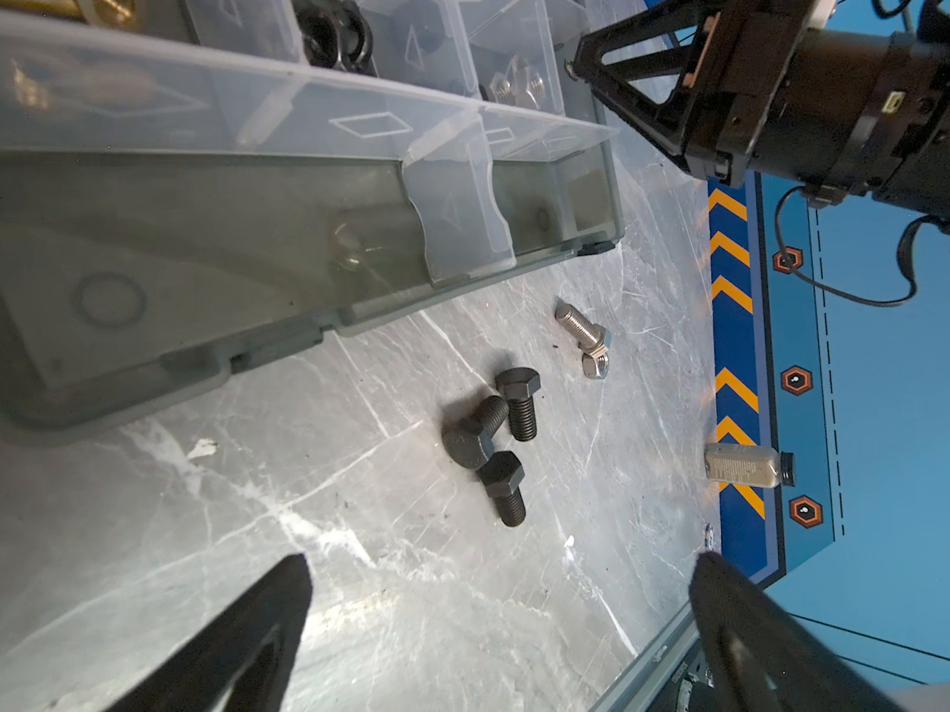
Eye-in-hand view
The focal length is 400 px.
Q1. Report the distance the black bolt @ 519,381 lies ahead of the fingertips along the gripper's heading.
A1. Approx. 0.142 metres

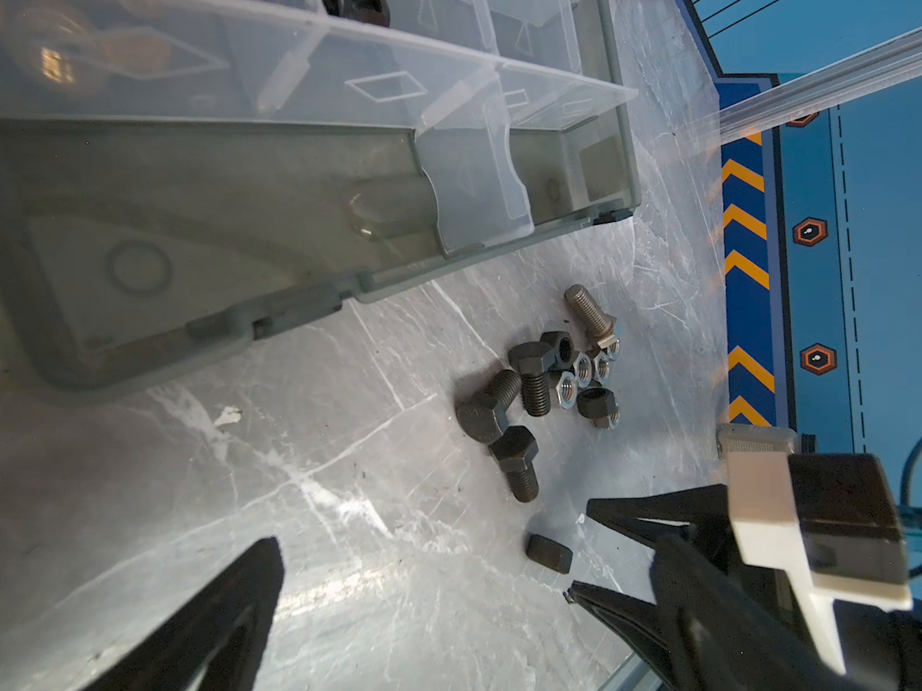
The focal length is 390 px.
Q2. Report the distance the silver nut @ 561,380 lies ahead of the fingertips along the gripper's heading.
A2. Approx. 0.155 metres

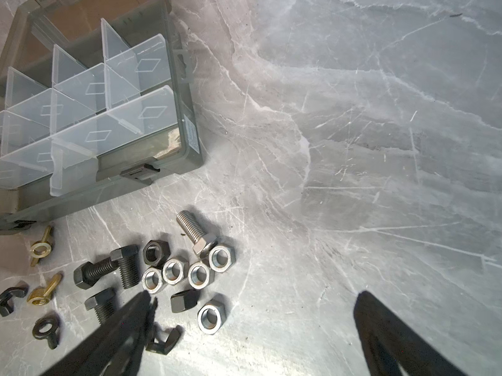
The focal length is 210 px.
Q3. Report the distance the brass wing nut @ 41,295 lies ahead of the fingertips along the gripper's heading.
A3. Approx. 0.107 metres

